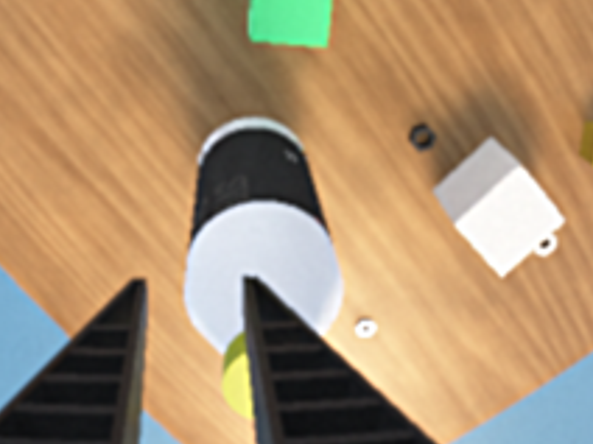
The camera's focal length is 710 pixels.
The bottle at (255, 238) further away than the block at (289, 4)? no
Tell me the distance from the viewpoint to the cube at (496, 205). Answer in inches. Depth: 14.0 inches.
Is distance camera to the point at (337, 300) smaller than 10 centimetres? no
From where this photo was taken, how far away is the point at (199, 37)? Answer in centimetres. 34.9 centimetres, roughly.
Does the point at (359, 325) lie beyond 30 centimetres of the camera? yes
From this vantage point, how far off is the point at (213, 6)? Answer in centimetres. 34.3 centimetres.
